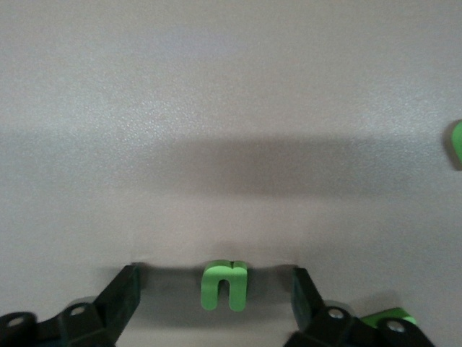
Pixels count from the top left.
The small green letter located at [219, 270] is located 3 centimeters from the end effector's fingertips.
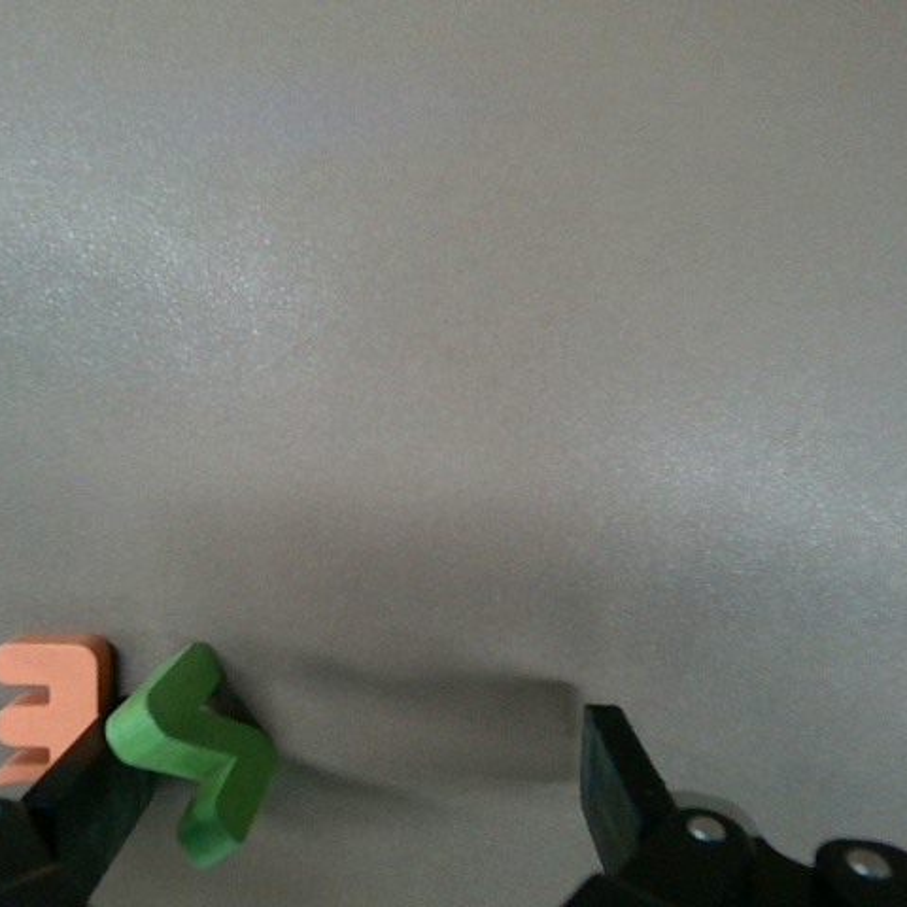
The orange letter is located 7 centimeters from the end effector's fingertips.
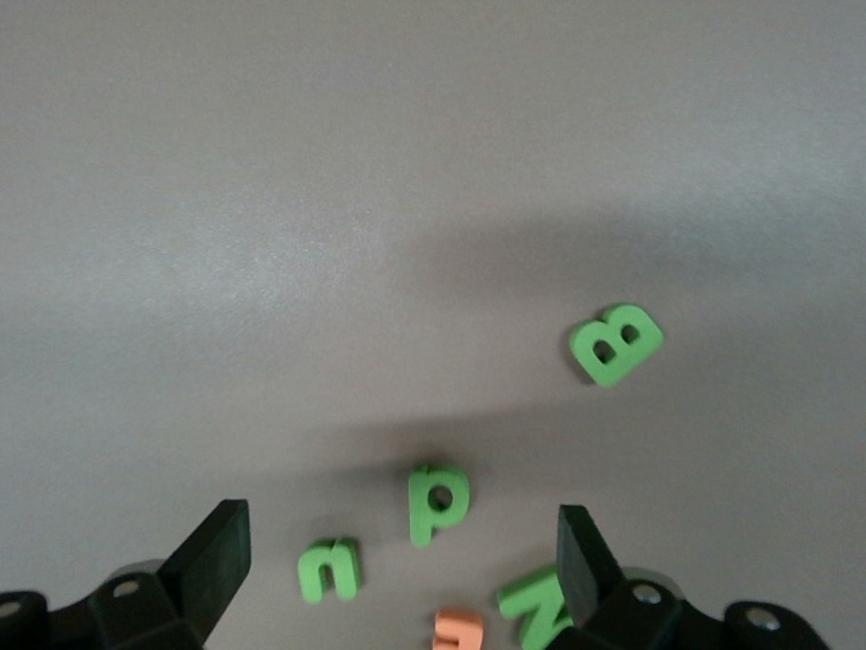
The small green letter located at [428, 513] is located 5 centimeters from the end effector's fingertips.
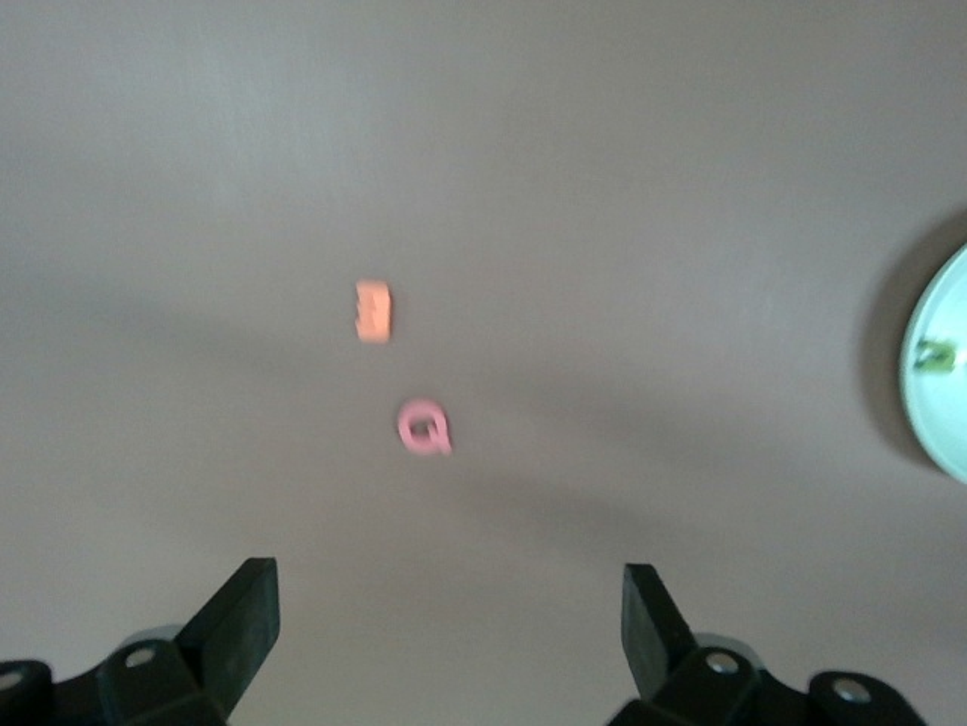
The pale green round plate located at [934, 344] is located 40 centimeters from the end effector's fingertips.
